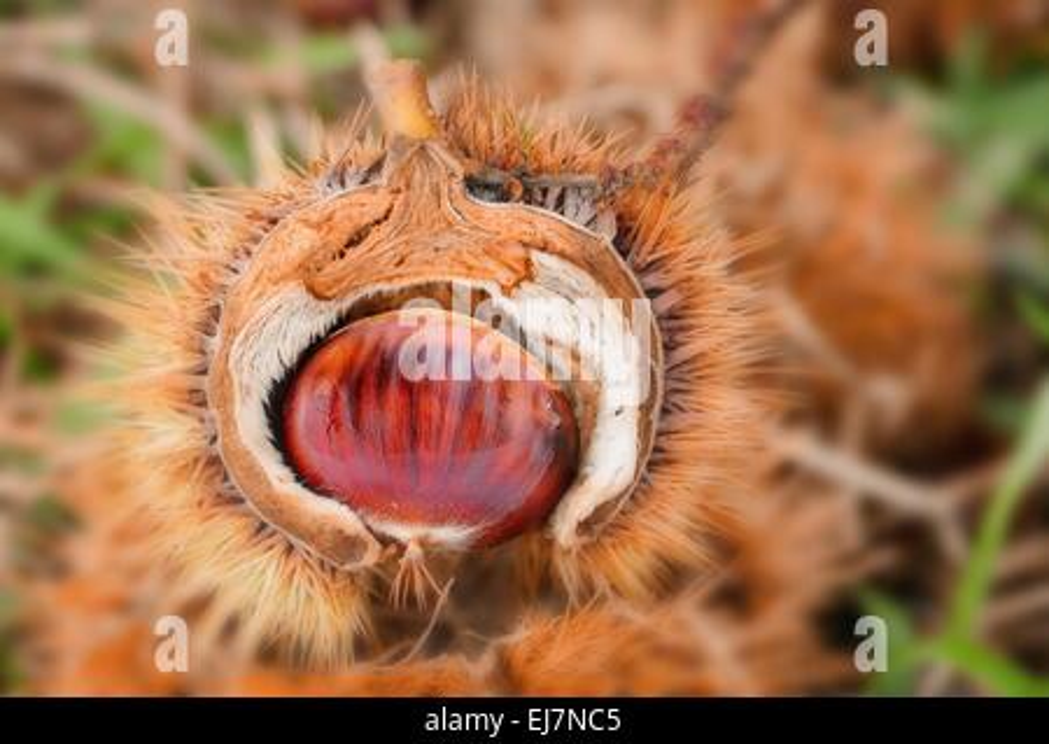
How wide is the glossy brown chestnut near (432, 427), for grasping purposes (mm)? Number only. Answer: 30
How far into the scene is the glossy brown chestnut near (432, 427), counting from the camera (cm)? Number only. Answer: 21.9
